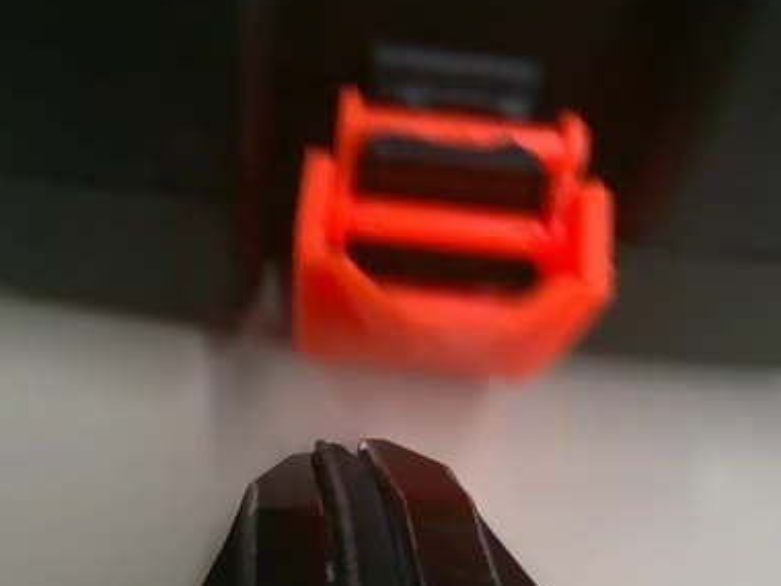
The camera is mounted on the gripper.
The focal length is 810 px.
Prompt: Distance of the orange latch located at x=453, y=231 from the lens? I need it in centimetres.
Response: 7.5 cm, roughly.

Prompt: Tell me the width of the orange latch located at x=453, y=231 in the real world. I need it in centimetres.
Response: Approximately 2.8 cm.

